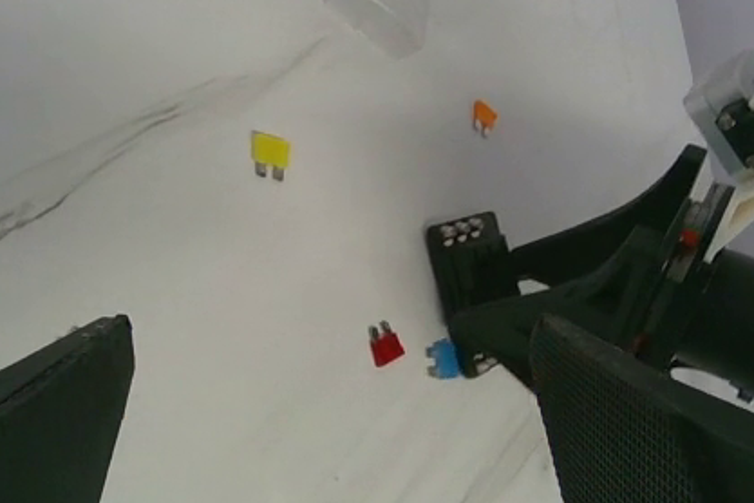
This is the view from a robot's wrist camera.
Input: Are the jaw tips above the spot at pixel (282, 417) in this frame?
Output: yes
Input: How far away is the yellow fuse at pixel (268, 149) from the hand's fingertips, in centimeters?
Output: 18.4
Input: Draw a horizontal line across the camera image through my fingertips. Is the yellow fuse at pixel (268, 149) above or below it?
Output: above
